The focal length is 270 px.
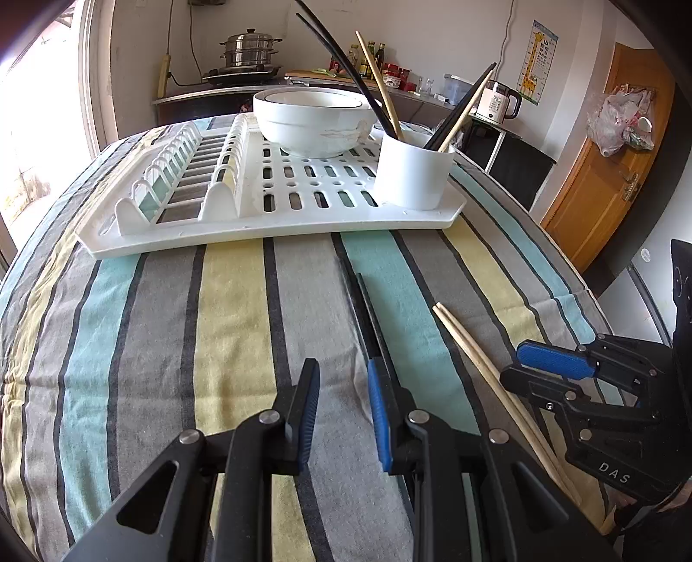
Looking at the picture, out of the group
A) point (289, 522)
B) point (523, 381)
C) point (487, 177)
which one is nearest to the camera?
point (289, 522)

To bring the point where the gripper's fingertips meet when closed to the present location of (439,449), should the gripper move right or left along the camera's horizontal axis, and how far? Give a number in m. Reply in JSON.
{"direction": "right", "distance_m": 0.027}

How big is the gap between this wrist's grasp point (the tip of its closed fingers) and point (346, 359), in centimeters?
1.2

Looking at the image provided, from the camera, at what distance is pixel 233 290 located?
15.8 cm

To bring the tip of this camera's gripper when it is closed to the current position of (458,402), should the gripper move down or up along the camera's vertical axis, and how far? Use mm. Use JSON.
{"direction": "down", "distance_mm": 25}

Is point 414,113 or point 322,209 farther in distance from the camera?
point 414,113

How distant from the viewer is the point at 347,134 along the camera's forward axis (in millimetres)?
244

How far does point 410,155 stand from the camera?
0.19 m

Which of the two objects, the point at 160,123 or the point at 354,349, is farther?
the point at 160,123

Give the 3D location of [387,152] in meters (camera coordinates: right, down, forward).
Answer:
(0.040, -0.126, 0.205)

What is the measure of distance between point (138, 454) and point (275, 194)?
22.4 centimetres

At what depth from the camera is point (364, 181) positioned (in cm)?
25.8

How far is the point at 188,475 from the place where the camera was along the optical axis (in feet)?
0.17

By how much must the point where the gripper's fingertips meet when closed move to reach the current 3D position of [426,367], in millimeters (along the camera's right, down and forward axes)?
(49, 6, 14)

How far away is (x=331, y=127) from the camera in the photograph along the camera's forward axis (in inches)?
9.07

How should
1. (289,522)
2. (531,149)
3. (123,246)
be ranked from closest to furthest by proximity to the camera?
(289,522) < (123,246) < (531,149)

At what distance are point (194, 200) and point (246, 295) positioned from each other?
12.1 centimetres

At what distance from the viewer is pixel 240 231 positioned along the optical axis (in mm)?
171

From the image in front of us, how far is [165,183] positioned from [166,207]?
0.04 meters

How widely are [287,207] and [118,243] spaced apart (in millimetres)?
145

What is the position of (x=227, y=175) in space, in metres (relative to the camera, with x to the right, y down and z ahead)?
(-0.090, -0.096, 0.181)

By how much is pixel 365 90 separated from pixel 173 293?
0.676 feet

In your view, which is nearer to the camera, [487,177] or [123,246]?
[123,246]

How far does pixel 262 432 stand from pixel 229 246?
0.484ft

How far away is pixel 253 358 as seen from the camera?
0.13 metres

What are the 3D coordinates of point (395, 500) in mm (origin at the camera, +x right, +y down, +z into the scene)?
(25, 95, 97)

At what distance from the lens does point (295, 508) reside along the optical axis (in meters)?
0.09
